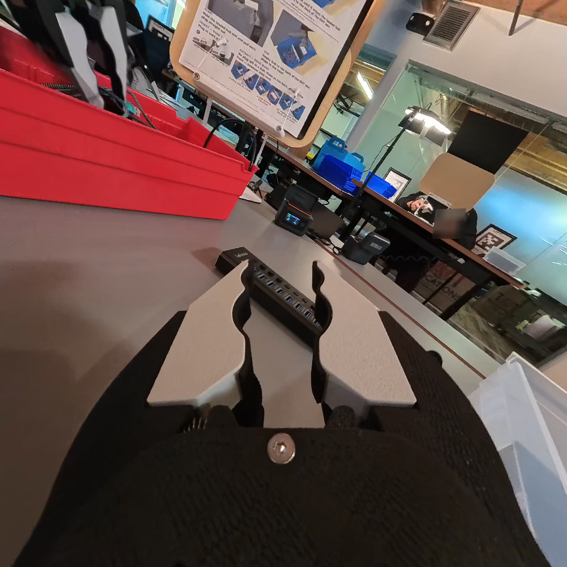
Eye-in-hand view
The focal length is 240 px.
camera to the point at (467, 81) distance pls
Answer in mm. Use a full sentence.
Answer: Measured from the camera, the point at (467, 81) is 2907 millimeters away.
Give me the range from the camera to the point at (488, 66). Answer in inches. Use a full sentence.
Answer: The point at (488, 66) has a depth from the camera of 109.6 inches.
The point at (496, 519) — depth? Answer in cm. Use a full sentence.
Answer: The point at (496, 519) sits 4.4 centimeters from the camera.
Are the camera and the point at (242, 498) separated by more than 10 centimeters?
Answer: No
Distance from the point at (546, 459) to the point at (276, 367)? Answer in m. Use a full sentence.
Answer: The point at (546, 459) lies at a distance from the point at (276, 367) of about 0.177 meters.
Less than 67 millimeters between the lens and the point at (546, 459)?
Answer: No
